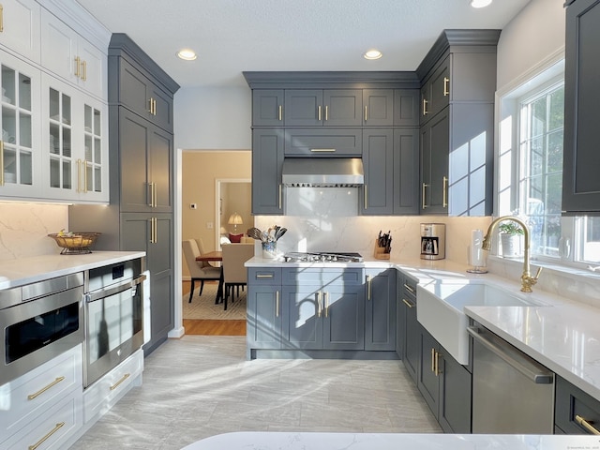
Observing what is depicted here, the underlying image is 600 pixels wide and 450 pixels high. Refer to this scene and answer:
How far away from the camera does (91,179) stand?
2.66 metres

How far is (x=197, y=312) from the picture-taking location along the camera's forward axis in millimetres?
5000

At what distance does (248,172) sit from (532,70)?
589cm

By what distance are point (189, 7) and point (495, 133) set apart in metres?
2.41

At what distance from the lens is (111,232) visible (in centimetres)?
285

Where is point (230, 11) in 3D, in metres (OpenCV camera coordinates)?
(-0.48, -1.46, 2.46)

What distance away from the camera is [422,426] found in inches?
90.7

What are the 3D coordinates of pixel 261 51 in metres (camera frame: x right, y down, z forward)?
(-0.33, -1.48, 3.06)

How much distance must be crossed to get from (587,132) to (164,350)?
366 cm

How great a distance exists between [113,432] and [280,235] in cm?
212

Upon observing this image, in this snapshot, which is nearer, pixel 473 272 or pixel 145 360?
pixel 473 272

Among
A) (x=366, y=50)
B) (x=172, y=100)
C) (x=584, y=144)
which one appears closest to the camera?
(x=584, y=144)

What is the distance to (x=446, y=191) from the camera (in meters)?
2.92

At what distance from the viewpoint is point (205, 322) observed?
14.9 ft

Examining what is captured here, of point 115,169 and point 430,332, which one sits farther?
point 115,169

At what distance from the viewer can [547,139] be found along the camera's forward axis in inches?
93.8

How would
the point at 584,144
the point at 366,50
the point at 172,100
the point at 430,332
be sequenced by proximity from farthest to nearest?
the point at 172,100
the point at 366,50
the point at 430,332
the point at 584,144

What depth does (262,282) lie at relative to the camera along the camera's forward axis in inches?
131

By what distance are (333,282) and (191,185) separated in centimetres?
517

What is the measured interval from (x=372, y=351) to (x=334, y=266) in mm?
871

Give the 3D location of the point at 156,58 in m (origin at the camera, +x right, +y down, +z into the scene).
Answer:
(-1.29, -1.49, 3.21)

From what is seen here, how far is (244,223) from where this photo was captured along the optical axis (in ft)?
26.7

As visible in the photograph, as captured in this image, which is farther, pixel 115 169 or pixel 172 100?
pixel 172 100
